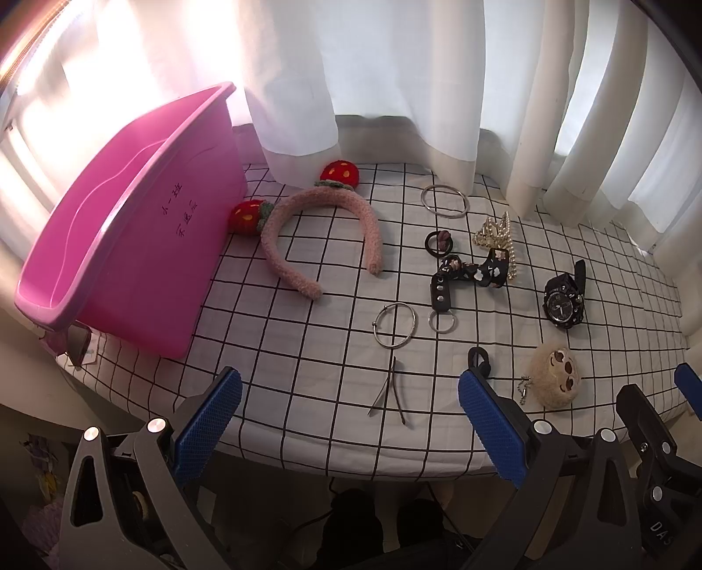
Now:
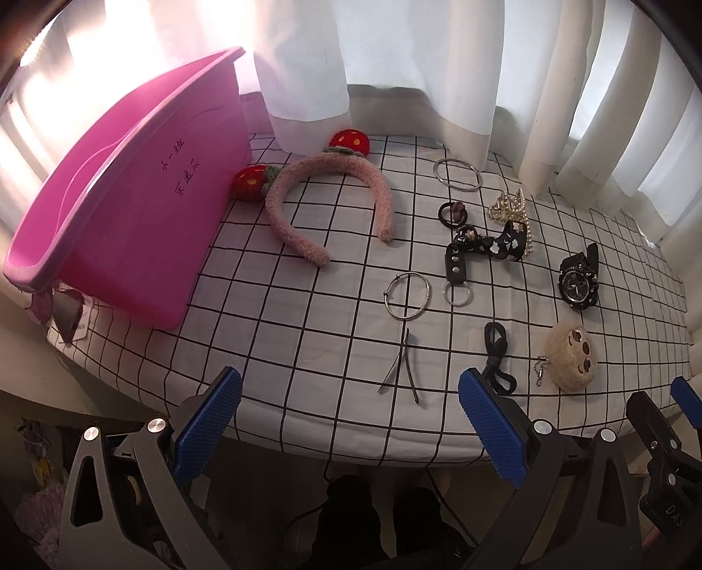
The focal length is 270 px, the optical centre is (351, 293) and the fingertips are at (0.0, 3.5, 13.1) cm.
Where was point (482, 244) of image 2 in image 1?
[467, 272]
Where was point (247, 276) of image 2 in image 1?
[247, 309]
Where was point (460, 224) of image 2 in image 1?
[446, 253]
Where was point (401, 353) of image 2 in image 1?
[389, 379]
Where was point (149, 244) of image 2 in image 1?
[155, 284]
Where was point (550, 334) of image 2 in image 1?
[534, 355]
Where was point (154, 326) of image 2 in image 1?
[162, 355]
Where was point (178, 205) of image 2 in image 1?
[179, 243]
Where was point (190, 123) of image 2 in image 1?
[186, 166]
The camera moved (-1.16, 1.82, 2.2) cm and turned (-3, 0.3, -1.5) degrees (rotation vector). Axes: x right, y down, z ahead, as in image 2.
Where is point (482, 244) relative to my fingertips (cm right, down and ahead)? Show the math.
Same point in image 1: (467, 272)
Lens distortion: too large to triangulate
Depth ≈ 26.8 cm
Right of the camera ≈ 14.4 cm
Down from the camera ≈ -5.3 cm
From the fingertips = (right, down, depth) - fingertips = (14.4, -5.3, 26.8) - (0.0, 3.5, 13.1) = (14.4, -8.8, 13.7) cm
Between the fingers? no
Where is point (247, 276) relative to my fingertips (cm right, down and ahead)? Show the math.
Same point in image 1: (247, 309)
Lens distortion: too large to triangulate
Depth ≈ 28.0 cm
Right of the camera ≈ -11.4 cm
Down from the camera ≈ -1.8 cm
From the fingertips = (right, down, depth) - fingertips = (-11.4, -1.8, 28.0) - (0.0, 3.5, 13.1) = (-11.4, -5.3, 14.9) cm
Between the fingers? no
